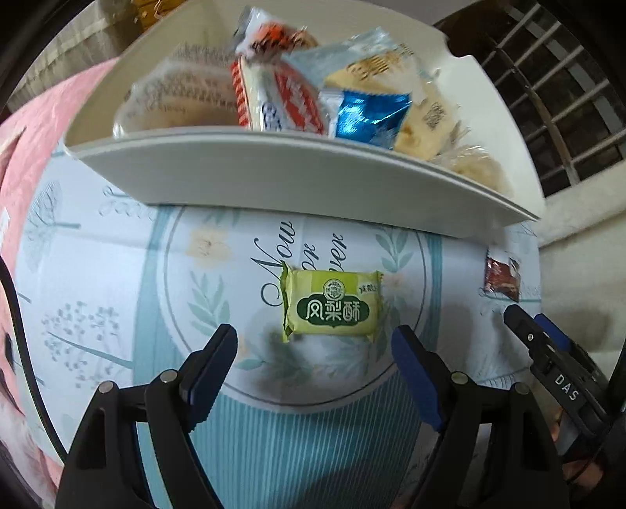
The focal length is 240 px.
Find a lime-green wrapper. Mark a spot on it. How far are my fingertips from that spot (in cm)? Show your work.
Where the fingertips would meet: pixel (310, 327), depth: about 13.1 cm
Lime-green wrapper: pixel (329, 303), depth: about 12.7 cm
Forward = object depth - fingertip depth = 12.7 - 13.1 = -0.4 cm
Right of the fingertips: about 1.0 cm
Down from the fingertips: about -1.4 cm
Total distance = sqrt(forward^2 + right^2 + down^2) = sqrt((-0.4)^2 + 1.0^2 + (-1.4)^2) = 1.8 cm
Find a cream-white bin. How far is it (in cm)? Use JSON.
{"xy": [231, 166], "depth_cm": 8.7}
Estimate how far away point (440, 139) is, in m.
0.132
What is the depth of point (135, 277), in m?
0.121
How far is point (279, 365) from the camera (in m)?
0.128
